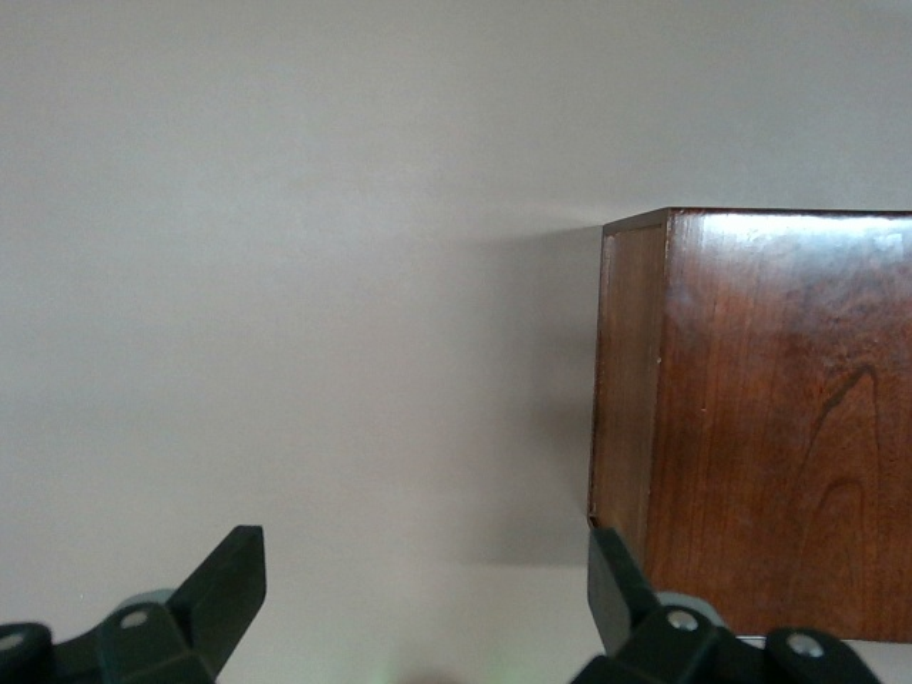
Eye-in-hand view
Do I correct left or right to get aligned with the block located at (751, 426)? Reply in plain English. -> The side of the gripper that the block located at (751, 426) is on is the right.
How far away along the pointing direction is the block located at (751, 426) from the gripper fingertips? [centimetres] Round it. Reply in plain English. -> The axial distance from the jaws to the block located at (751, 426) is 26 centimetres.
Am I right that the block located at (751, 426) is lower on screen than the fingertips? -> No.
